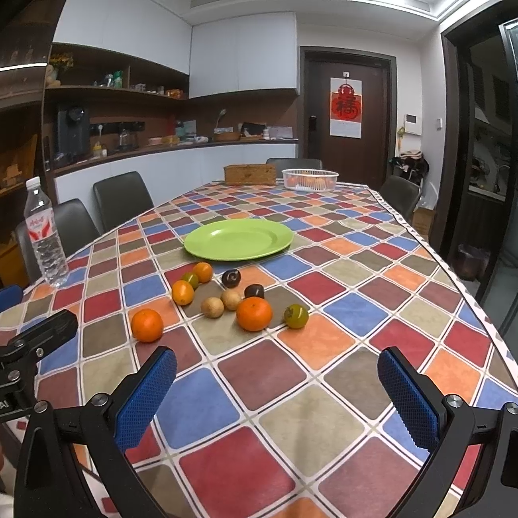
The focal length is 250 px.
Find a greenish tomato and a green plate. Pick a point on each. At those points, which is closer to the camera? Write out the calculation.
Greenish tomato: pixel (297, 316), depth ≈ 27.4 cm
Green plate: pixel (239, 239), depth ≈ 50.7 cm
Compare the depths: 27.4 < 50.7
Closer: greenish tomato
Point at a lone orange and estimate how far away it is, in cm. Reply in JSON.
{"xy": [147, 325], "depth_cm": 24.3}
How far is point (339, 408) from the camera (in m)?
0.191
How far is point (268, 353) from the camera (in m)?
0.250
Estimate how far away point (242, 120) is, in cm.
209.4
